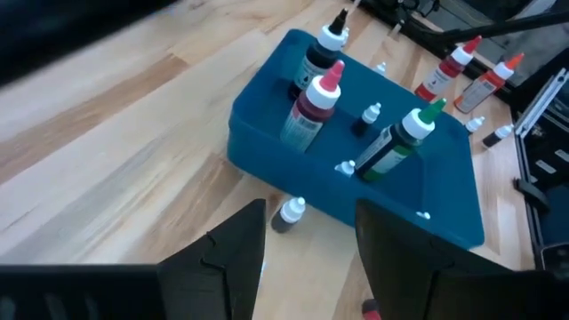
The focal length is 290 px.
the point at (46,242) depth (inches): 7.7
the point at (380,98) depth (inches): 14.8
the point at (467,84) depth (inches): 24.7
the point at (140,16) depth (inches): 14.2
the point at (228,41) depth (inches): 15.7
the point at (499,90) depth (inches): 25.3
